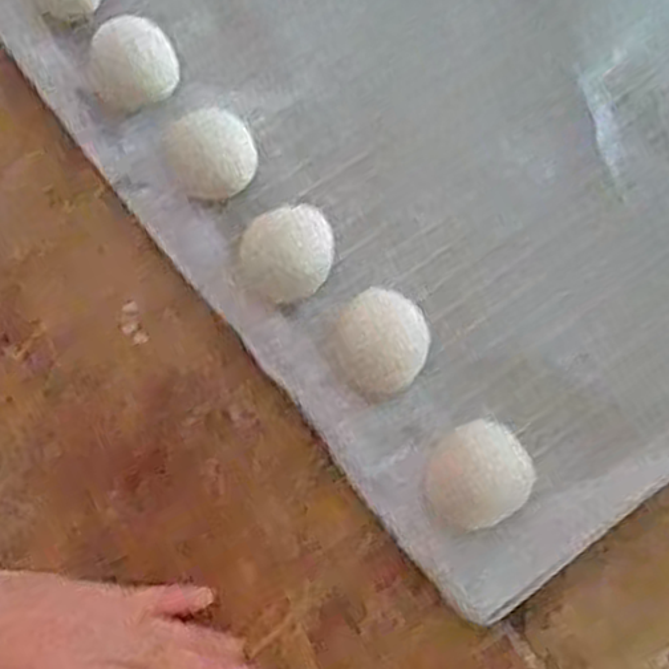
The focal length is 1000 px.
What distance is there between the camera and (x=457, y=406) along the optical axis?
0.476 metres

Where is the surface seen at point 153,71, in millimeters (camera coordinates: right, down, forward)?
(-94, -136, 522)

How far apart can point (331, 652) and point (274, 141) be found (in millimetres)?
253

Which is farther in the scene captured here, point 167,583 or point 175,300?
point 175,300

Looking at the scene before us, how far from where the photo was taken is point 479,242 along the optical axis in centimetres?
51.6

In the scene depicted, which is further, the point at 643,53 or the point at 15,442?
the point at 643,53

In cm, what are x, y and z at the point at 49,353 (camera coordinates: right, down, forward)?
(-14.6, 1.0, 50.6)

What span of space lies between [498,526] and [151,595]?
0.161m

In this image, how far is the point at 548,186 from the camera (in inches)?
20.83

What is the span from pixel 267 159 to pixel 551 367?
0.566 feet

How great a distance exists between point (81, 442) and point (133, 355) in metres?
0.052

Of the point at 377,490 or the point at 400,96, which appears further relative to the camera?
the point at 400,96

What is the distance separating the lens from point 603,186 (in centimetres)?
52.8

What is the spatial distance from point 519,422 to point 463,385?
0.101 feet

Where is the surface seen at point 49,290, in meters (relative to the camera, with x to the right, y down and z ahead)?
(-0.148, -0.023, 0.513)

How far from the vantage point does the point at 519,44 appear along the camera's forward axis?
56.4 cm

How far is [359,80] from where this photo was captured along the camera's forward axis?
1.803 ft

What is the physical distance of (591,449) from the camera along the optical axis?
1.550ft

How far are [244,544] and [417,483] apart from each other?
88mm

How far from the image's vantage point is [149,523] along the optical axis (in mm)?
476

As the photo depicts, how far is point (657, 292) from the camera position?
19.91 inches
